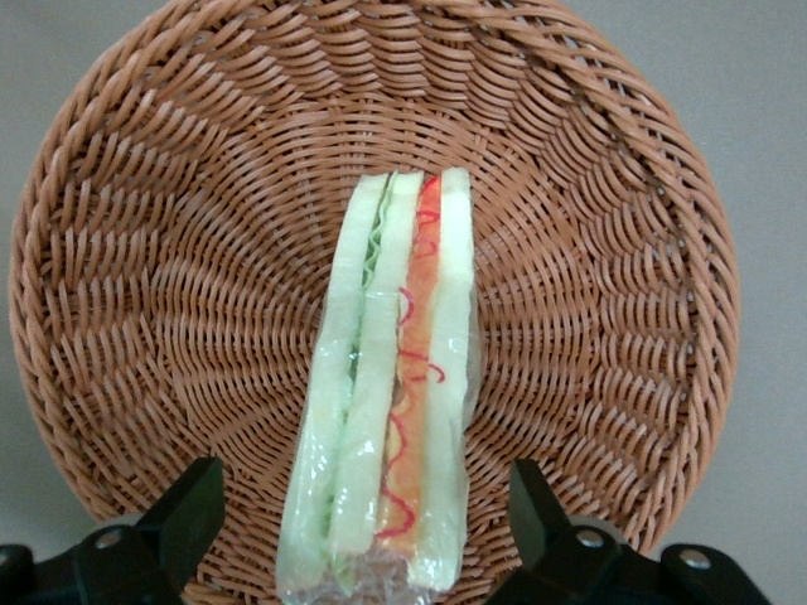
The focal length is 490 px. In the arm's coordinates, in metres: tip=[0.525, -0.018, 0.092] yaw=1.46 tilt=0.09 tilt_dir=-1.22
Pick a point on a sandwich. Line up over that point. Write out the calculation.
Sandwich: pixel (386, 405)
Spot straight below the gripper: (370, 465)
Gap right in the picture ≈ 0.007 m
Gap up in the picture ≈ 0.026 m
Picture right, in the arm's axes = (cos(yaw), sin(yaw)) = (cos(1.46), sin(1.46)) = (0.111, 0.994)
Picture up, in the arm's axes = (-sin(yaw), cos(yaw)) = (-0.994, 0.111)
Move = gap right · picture right + gap up · picture up = 0.007 · (0.111, 0.994) + 0.026 · (-0.994, 0.111) = (-0.025, 0.010) m
Goal = tip + move = (0.525, -0.018) + (-0.025, 0.010) = (0.500, -0.008) m
Length of the move = √((-0.025)² + 0.010²) = 0.027 m
Lined up already (within 0.02 m)? 0.027 ≥ 0.02, so no
